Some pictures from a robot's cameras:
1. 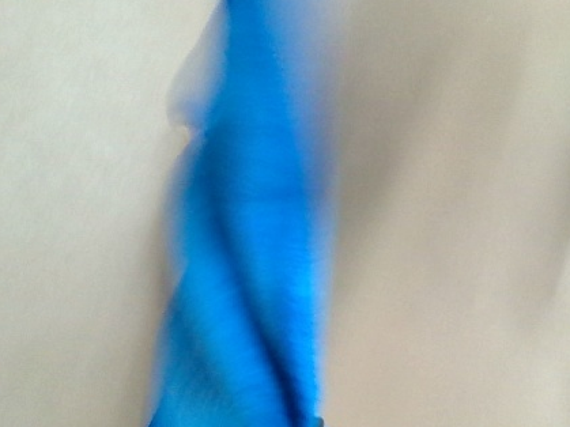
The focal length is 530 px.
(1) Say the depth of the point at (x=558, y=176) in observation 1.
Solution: 59.8 cm
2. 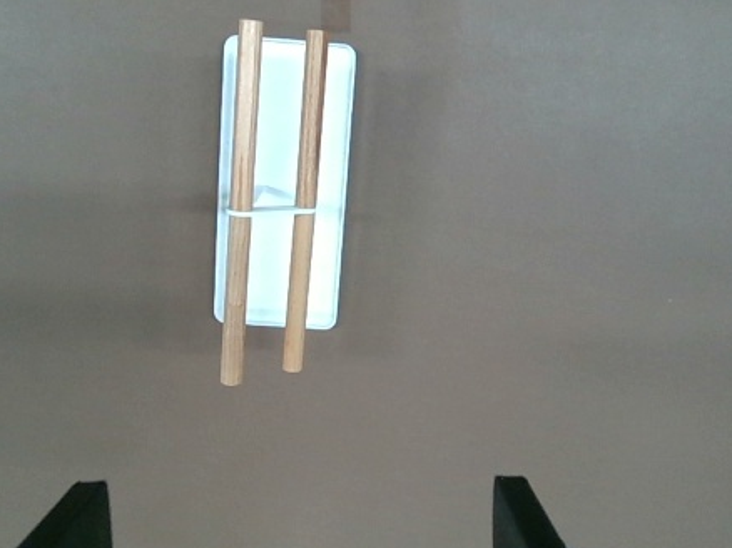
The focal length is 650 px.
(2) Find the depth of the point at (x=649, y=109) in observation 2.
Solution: 54.7 cm
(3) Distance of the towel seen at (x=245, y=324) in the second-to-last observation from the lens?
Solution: 14.3 cm
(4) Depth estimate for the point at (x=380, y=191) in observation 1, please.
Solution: 50.1 cm
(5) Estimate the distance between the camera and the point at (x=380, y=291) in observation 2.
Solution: 56.9 cm
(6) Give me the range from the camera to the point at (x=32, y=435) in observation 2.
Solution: 58.0 cm
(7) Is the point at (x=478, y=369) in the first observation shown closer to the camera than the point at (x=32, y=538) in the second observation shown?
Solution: no
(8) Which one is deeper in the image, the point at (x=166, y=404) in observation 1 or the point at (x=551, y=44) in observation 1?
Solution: the point at (x=551, y=44) in observation 1
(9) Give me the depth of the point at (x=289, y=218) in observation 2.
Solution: 52.4 cm
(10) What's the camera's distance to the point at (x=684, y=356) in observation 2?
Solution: 60.3 cm
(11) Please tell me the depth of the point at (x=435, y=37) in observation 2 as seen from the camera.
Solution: 52.1 cm
